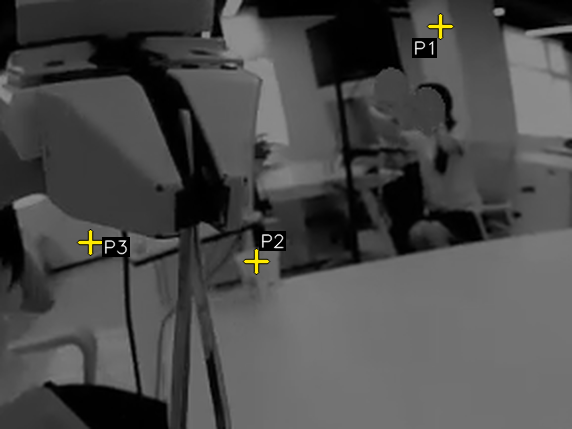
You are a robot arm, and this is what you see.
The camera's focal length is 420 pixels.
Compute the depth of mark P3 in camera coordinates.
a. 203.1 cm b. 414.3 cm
b.
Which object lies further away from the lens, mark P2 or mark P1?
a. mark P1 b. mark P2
a.
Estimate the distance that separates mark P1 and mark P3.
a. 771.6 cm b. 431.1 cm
b.
